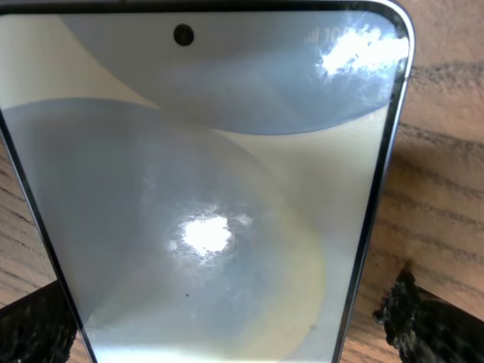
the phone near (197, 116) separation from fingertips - 5.6 centimeters.
